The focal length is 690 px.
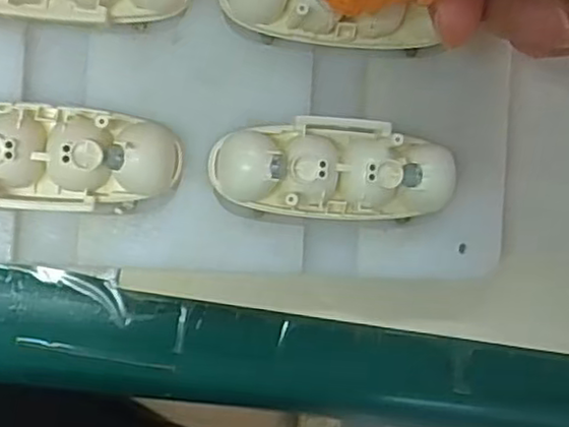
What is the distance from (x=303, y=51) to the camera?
186 mm

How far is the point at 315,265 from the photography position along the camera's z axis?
0.19 m

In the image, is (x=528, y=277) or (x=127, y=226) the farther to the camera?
(x=528, y=277)

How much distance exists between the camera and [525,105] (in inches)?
8.42

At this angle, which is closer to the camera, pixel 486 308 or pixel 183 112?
pixel 183 112

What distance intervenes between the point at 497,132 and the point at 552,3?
5.6 cm

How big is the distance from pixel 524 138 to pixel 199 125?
0.336 feet

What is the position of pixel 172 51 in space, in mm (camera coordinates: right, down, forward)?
(-29, -42, 179)

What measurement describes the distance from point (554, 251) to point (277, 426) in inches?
7.59

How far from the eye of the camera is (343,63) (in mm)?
188

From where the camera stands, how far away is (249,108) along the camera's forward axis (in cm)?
18.3

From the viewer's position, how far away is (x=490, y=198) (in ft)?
0.63

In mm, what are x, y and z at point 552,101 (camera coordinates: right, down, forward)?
(83, -35, 215)

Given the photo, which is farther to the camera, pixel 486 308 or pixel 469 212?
pixel 486 308

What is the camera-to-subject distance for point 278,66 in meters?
0.18

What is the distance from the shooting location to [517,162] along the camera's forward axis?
215 millimetres

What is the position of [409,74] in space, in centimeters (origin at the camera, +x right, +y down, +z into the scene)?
(3.5, -3.8, 19.1)

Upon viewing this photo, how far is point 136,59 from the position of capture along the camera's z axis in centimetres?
17.7

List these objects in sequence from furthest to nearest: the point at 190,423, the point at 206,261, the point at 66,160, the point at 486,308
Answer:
the point at 190,423
the point at 486,308
the point at 206,261
the point at 66,160

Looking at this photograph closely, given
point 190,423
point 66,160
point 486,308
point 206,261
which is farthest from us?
point 190,423

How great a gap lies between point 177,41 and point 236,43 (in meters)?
0.01

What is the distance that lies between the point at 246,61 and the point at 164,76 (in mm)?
22
